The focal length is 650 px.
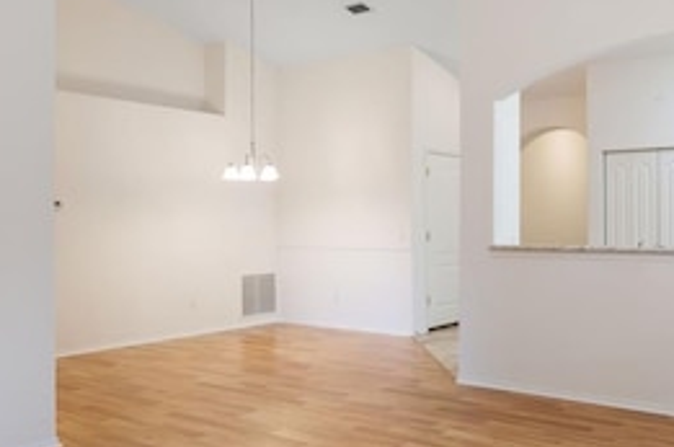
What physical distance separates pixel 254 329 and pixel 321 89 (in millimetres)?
2870

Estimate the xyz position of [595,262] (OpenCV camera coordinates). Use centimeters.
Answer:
(175, 27, 411)

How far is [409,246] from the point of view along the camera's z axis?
23.3 feet

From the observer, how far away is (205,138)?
7794 millimetres

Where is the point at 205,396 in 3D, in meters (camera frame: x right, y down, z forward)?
(-0.83, 1.22, 5.04)

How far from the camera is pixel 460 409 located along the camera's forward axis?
4.25m

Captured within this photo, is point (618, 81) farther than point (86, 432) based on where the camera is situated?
Yes

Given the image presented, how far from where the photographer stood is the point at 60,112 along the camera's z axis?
6.85 metres

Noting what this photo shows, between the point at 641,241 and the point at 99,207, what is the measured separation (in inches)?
205

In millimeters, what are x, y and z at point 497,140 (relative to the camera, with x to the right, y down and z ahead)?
(1200, -608, 4660)

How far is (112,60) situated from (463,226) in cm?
426

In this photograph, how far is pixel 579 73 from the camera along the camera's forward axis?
21.7ft

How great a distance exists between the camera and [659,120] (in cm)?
558

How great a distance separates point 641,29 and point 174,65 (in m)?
5.37

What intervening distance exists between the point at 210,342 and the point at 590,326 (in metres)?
4.23

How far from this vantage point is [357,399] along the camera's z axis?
4.70m

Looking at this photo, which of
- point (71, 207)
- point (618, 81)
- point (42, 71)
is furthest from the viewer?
point (71, 207)

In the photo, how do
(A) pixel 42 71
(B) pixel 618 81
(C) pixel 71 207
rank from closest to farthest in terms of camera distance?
1. (A) pixel 42 71
2. (B) pixel 618 81
3. (C) pixel 71 207

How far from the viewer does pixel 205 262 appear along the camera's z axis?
25.6ft

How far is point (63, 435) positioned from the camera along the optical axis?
4389 millimetres

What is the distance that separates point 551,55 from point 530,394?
7.81ft

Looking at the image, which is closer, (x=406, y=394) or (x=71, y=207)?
(x=406, y=394)

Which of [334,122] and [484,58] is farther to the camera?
[334,122]
